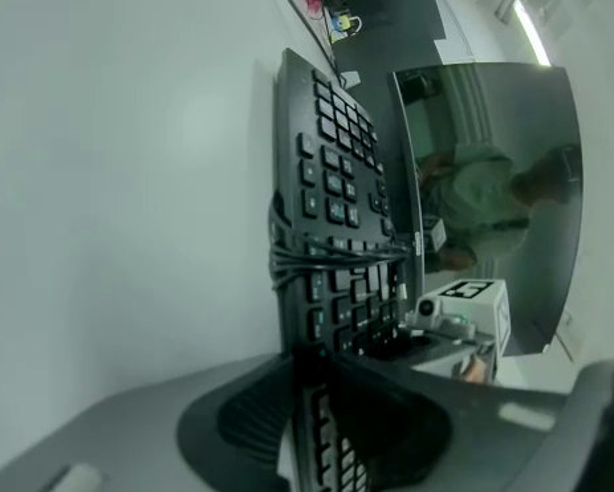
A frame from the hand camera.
[request] i need the depth for the point at (130, 177)
[reply] 47 mm.
[request] how far is it the point at (186, 305) to the point at (130, 177)
[reply] 45 mm.
[request] How far back from the lens is the point at (288, 316)?
[reply] 100 mm.
[request] Estimate how far from the lens the point at (316, 321) is.
[reply] 100 mm.
[request] Give me the depth of the point at (231, 256).
[reply] 79 mm.
[request] I want to know how far the point at (231, 256) is from the point at (288, 316).
[reply] 44 mm.
